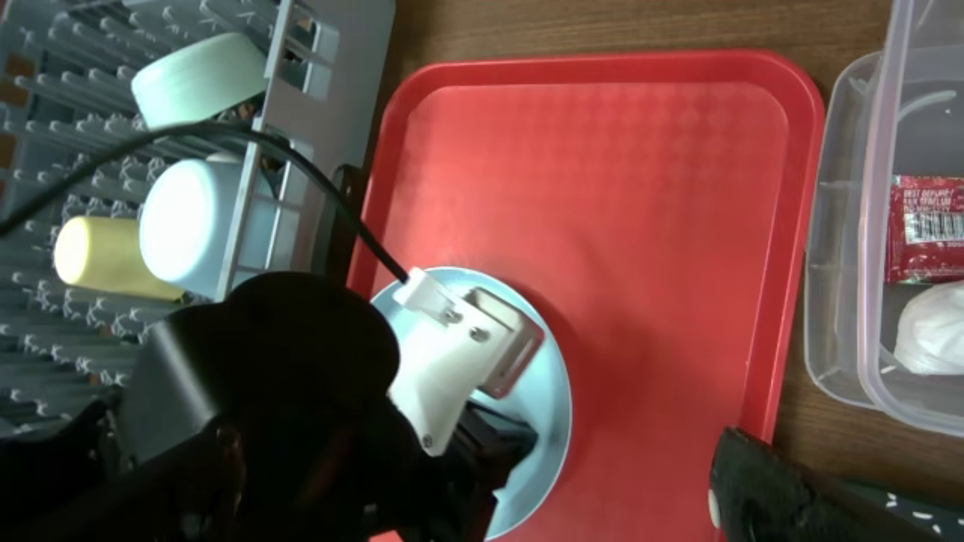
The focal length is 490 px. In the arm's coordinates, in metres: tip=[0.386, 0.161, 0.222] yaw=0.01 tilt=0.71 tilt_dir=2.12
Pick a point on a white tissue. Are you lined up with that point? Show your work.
White tissue: pixel (928, 353)
Spot straight below the gripper: (629, 383)
Gap right in the picture ≈ 0.135 m
Gap up in the picture ≈ 0.019 m
Picture right, in the arm's axes = (cos(yaw), sin(yaw)) = (cos(0.01), sin(0.01)) = (1.000, 0.010)
Picture up, in the arm's axes = (-sin(yaw), cos(yaw)) = (-0.010, 1.000)
Move = gap right * picture right + gap up * picture up = 0.135 * (1.000, 0.010) + 0.019 * (-0.010, 1.000) = (0.135, 0.020) m
Goal = tip + move = (0.386, 0.161) + (0.135, 0.020) = (0.521, 0.181) m
Length of the move = sqrt(0.135^2 + 0.020^2) = 0.136 m
Lined up (within 0.02 m)? 0.136 >= 0.02, so no
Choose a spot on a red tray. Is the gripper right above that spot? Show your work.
Red tray: pixel (597, 178)
Spot straight below the gripper: (629, 383)
Gap right in the picture ≈ -0.015 m
Gap up in the picture ≈ 0.133 m
Picture right, in the arm's axes = (cos(yaw), sin(yaw)) = (cos(0.01), sin(0.01)) = (1.000, 0.010)
Picture up, in the arm's axes = (-sin(yaw), cos(yaw)) = (-0.010, 1.000)
Move = gap right * picture right + gap up * picture up = -0.015 * (1.000, 0.010) + 0.133 * (-0.010, 1.000) = (-0.016, 0.133) m
Goal = tip + move = (0.386, 0.161) + (-0.016, 0.133) = (0.370, 0.294) m
Length of the move = sqrt((-0.016)^2 + 0.133^2) = 0.134 m
Lined up (within 0.02 m)? 0.134 >= 0.02, so no
